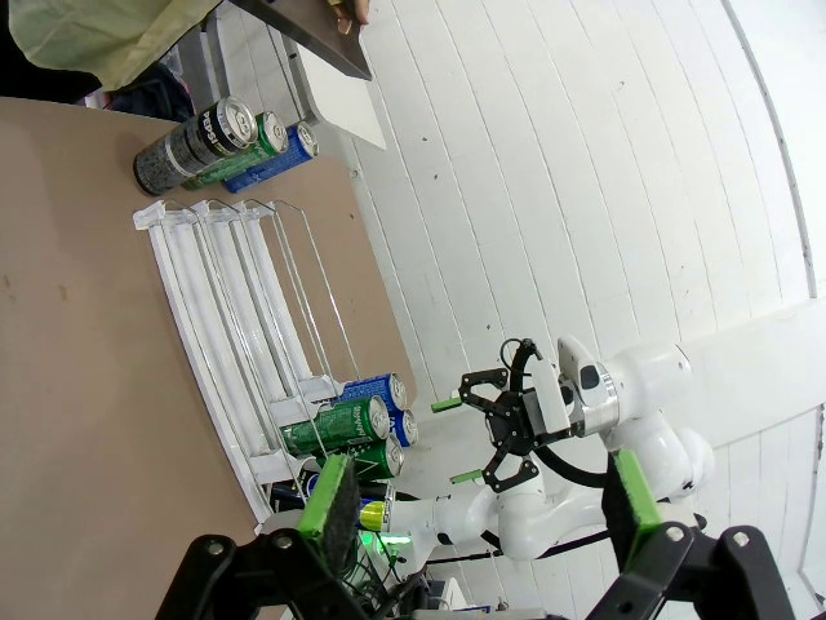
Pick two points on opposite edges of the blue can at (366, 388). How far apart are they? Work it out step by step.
Real size ≈ 8.5 cm
Edges: (344, 384), (405, 396)
Size in the image = √((405 − 344)² + (396 − 384)²) = 62 px
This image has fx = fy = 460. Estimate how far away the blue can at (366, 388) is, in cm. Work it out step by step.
Depth = focal length × real size / size in the image = 460 × 8.5 / 62 = 63.1 cm
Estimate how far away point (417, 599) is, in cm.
110.9
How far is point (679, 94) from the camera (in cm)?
159.0
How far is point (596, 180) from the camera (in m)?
1.772
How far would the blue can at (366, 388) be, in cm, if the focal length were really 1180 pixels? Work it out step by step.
Depth = focal length × real size / size in the image = 1180 × 8.5 / 62 = 161.8 cm
